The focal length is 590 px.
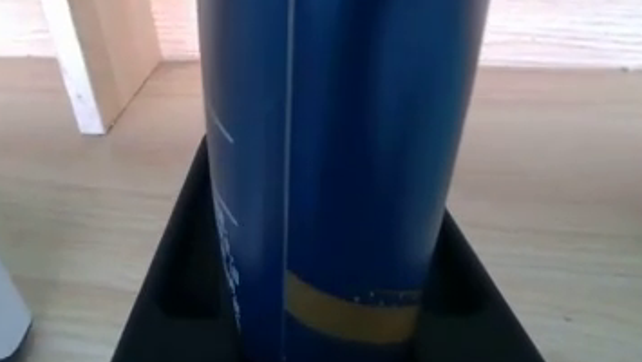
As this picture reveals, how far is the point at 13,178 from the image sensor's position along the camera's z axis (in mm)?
340

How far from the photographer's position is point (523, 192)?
1.006ft

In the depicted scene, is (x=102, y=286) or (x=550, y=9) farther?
(x=550, y=9)

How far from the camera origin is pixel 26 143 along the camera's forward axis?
0.368m

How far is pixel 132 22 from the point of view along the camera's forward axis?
0.398 m

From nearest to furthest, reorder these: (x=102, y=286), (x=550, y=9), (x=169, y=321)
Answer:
1. (x=169, y=321)
2. (x=102, y=286)
3. (x=550, y=9)

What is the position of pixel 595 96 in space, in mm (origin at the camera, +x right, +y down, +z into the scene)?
(164, -51, 374)

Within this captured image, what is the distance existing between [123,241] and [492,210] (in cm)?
18.4

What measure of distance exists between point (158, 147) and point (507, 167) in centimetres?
20.0

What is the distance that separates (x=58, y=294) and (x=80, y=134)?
5.33 inches

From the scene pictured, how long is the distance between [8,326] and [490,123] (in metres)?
0.274

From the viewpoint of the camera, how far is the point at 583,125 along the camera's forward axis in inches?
13.82

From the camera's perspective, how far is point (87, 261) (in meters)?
0.284

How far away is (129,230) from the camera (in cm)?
29.9

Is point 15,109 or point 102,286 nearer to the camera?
point 102,286

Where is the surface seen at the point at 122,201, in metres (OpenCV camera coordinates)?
(-0.110, 0.012, 0.316)

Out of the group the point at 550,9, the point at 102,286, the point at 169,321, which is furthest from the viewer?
the point at 550,9

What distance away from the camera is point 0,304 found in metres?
0.227

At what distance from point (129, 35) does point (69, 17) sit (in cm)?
6.7

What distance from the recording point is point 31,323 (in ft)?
0.818

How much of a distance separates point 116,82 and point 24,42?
143 mm

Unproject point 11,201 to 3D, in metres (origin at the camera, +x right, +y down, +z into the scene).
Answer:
(-0.179, 0.012, 0.324)
